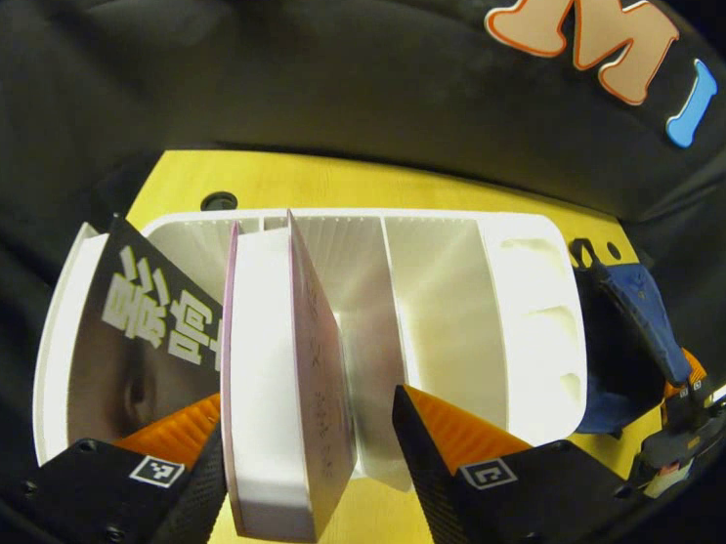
What's the z-distance of the surface at (260,363) from the camera?
4.4 inches

distance camera the surface at (421,76)
11.7 inches

Can you measure the surface at (421,76) to the surface at (315,227)?
10.2 inches

Which of the surface at (237,63) and the surface at (315,227) is the camera farther from?
the surface at (237,63)

Estimate the camera's range to the surface at (106,419).
3.2 inches

Checking: how far is the surface at (377,229) from my camera right now?
9.2 inches

The surface at (252,402) closer than 7 inches to the lens? Write 1 for yes and 0 for no.
1

